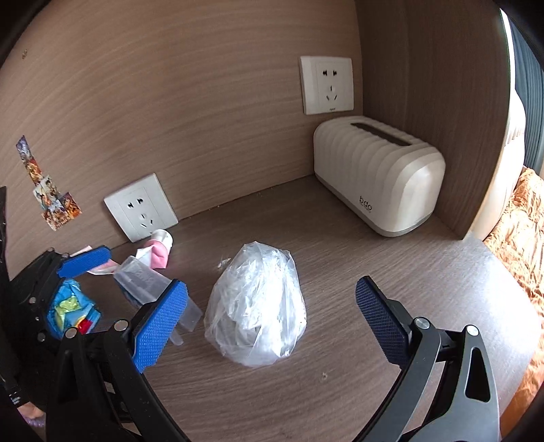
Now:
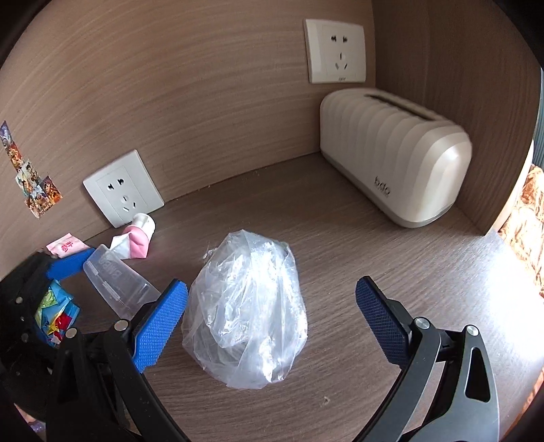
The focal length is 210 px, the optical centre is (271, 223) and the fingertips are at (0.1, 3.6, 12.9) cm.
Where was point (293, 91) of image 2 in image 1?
[290, 122]
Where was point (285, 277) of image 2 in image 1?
[288, 276]
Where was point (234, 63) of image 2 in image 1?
[240, 99]
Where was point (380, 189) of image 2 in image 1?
[364, 206]
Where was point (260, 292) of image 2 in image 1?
[270, 287]
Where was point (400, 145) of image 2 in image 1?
[378, 167]
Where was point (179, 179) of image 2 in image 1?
[192, 199]
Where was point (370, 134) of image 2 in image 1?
[355, 158]
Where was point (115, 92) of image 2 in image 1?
[136, 121]
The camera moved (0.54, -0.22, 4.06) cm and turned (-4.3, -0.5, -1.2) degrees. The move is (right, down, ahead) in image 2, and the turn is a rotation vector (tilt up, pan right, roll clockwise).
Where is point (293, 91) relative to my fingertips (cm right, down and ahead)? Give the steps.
Same point in image 1: (290, 122)
Lens distortion: too large to triangulate
Depth ≈ 20.6 cm
Right of the camera ≈ 2.5 cm
Down from the camera ≈ -15.3 cm
From the fingertips = (right, down, depth) - fingertips = (2.5, -15.3, 20.6) - (0.1, 3.6, 12.9) = (2.4, -18.9, 7.7) cm
Between the fingers? no
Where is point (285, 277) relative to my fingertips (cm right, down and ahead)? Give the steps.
Same point in image 1: (288, 276)
Lens distortion: small
Corrected for the turn = (288, 276) rotated by (4.3, 0.5, 1.2) degrees = (289, 260)
Parallax in y = 260 - 277 = -17 px
Pixels from centre = 260 - 223 = 37 px
Depth = (focal length * move down - pixels from centre * move ahead) / parallax = (210 * (-0.22) - 37 * 4.06) / (-17) = (-46.2 - 150.22) / (-17) = -196.42 / (-17) = 11.6 cm
Right of the camera = (x - centre x) * depth / focal length = (285 - 271) * 11.6 / 210 = 0.8 cm
Down from the camera = (y - centre y) * depth / focal length = (277 - 223) * 11.6 / 210 = 3.0 cm
From the fingertips = (right, down, depth) - fingertips = (0.8, 3.0, 11.6) - (0.1, 3.6, 12.9) = (0.7, -0.6, -1.3) cm
Between the fingers? yes
